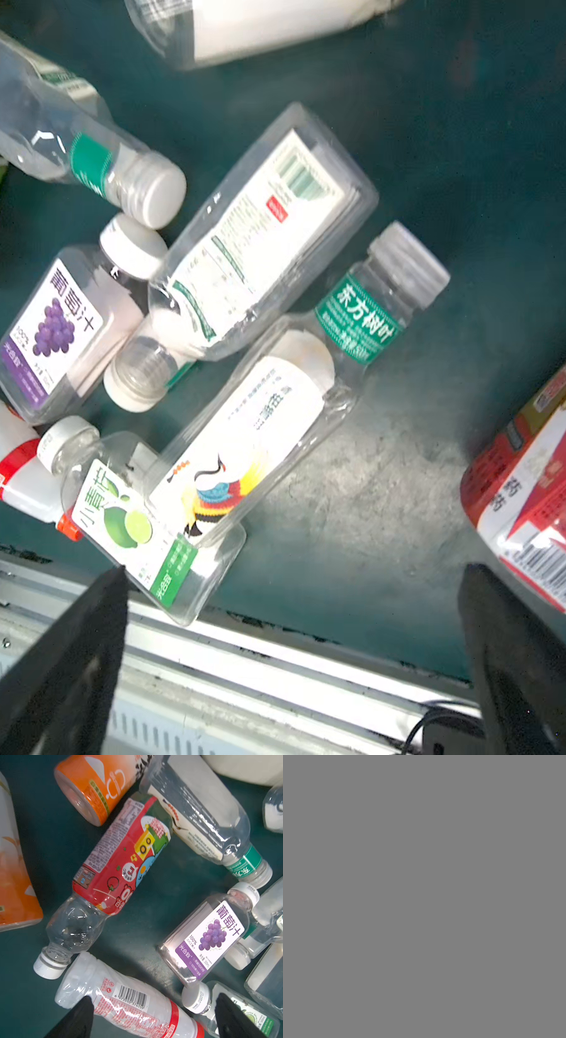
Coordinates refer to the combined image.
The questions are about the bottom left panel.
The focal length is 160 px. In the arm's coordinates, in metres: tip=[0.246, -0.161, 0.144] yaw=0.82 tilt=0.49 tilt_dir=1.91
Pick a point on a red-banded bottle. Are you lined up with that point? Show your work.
Red-banded bottle: at (125, 1005)
Where the gripper would land: (129, 943)
Gap right in the picture ≈ -0.010 m
Gap up in the picture ≈ -0.050 m
Picture right, in the arm's axes = (cos(yaw), sin(yaw)) = (cos(0.82), sin(0.82)) = (0.682, 0.731)
Picture up, in the arm's axes = (-sin(yaw), cos(yaw)) = (-0.731, 0.682)
Move = gap right * picture right + gap up * picture up = -0.010 * (0.682, 0.731) + (-0.050) * (-0.731, 0.682) = (0.030, -0.041) m
New position = tip + move = (0.246, -0.161) + (0.030, -0.041) = (0.276, -0.202) m
Length of the move = sqrt(0.030^2 + (-0.041)^2) = 0.051 m
Lined up (within 0.02 m)? 0.051 >= 0.02, so no
